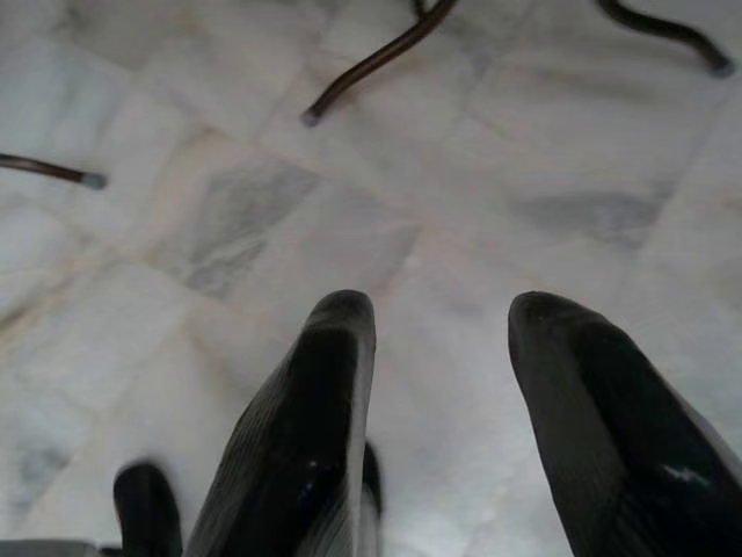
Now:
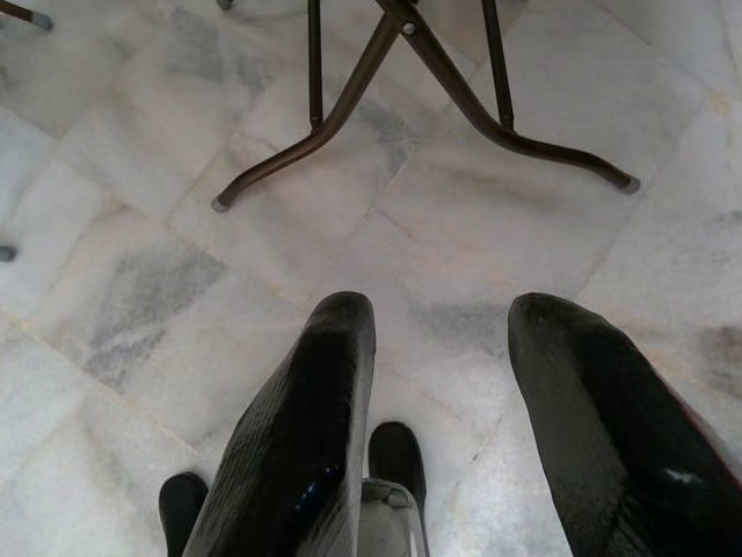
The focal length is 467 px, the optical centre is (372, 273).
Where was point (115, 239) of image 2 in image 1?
[204, 161]
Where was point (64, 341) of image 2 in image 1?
[163, 259]
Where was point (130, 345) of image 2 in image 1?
[230, 258]
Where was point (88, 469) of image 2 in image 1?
[201, 376]
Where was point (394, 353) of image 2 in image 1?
[500, 245]
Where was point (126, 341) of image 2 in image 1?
[226, 255]
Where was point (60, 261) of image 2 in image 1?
[151, 185]
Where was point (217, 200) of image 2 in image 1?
[307, 112]
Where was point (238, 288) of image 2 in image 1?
[334, 196]
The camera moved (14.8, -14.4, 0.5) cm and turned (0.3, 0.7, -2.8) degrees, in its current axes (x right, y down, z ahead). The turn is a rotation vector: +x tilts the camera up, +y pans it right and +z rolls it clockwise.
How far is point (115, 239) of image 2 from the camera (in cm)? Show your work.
Same point in image 1: (204, 161)
Lens distortion: small
With the camera's turn undone = (204, 161) rotated by (-0.3, -0.7, 2.8) degrees = (203, 155)
Parallax in x = 203 − 115 = 88 px
Pixels from centre = 203 − 372 = -169 px
Depth = (focal length × move right − pixels from centre × move ahead) / parallax = (467 × 14.8 − (-169) × 0.5) / 88 = (6911.6 − (-84.5)) / 88 = 6996.1 / 88 = 79.5 cm
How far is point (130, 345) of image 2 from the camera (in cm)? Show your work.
Same point in image 1: (230, 258)
Lens distortion: small
With the camera's turn undone = (230, 258) rotated by (-0.3, -0.7, 2.8) degrees = (225, 253)
Parallax in x = 225 − 130 = 95 px
Pixels from centre = 225 − 372 = -147 px
Depth = (focal length × move right − pixels from centre × move ahead) / parallax = (467 × 14.8 − (-147) × 0.5) / 95 = (6911.6 − (-73.5)) / 95 = 6985.1 / 95 = 73.5 cm
